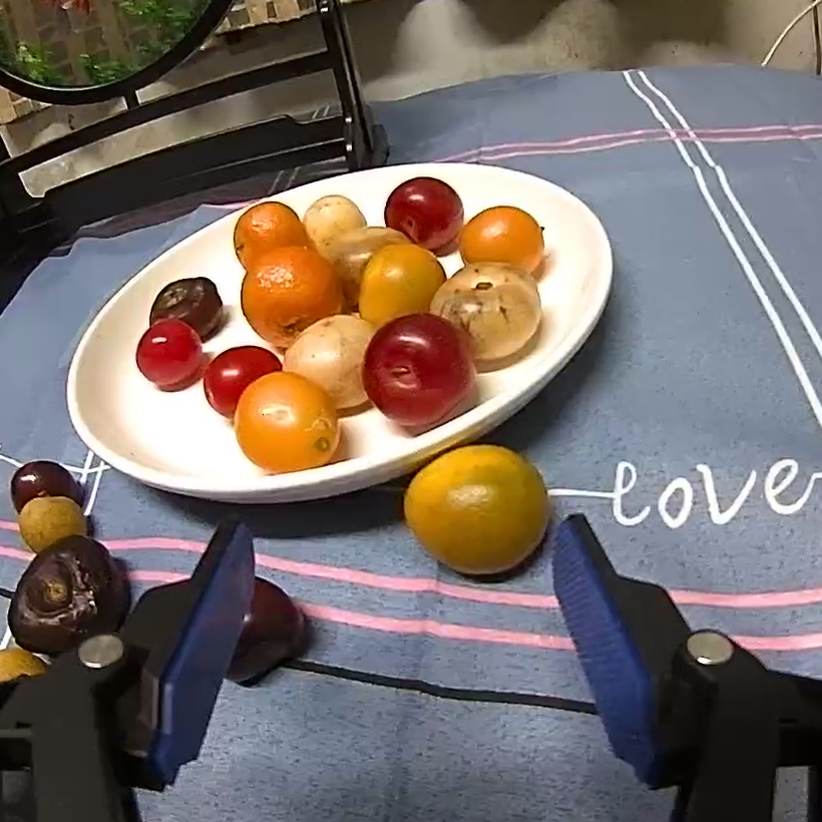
### Would you mind estimating how wide the yellow fruit at 478,507 is, in meters?
It's about 0.038m across.

### Please determine how far apart the dark brown fruit at 72,593 and the yellow fruit at 478,507 are. Answer in meters.
My estimate is 0.139m.

### Work out how far the yellow fruit at 478,507 is from the camera's viewpoint. Answer in meters.
Somewhere near 0.165m.

### Compute the depth of the dark brown fruit at 72,593 in camera coordinates. Answer in meters.
It's about 0.177m away.

